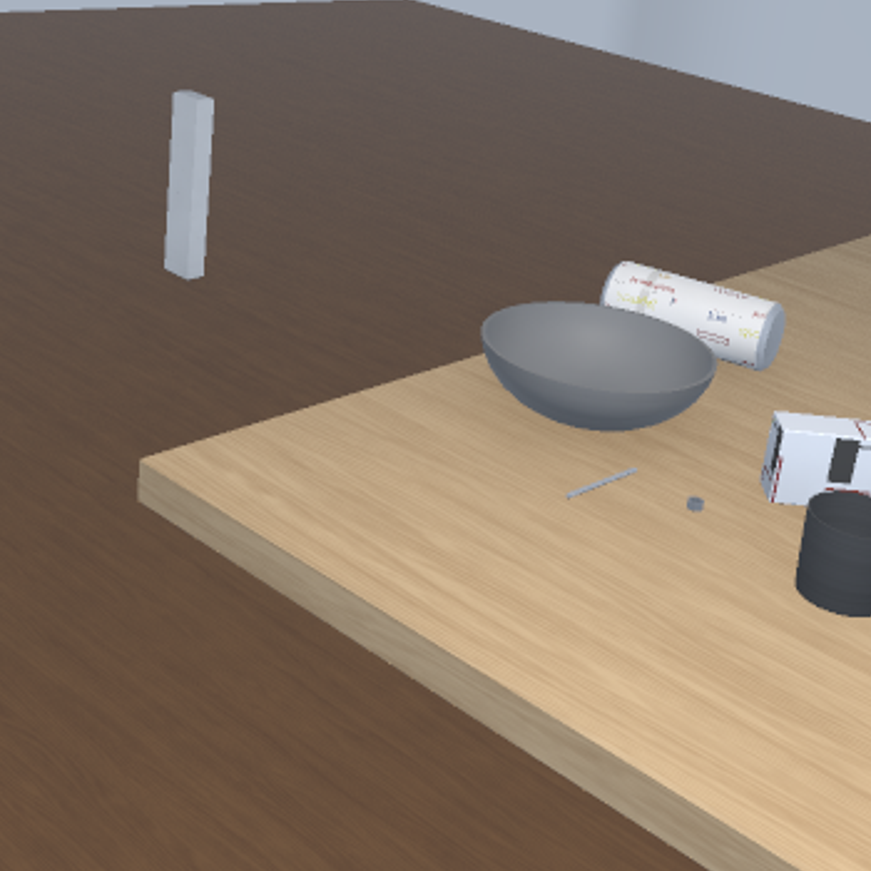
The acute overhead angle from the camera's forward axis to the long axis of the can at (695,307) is 62 deg.
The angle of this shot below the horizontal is 25 deg.
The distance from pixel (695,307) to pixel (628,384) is 10.3 cm.
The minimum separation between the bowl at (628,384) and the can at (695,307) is 6.0 cm.
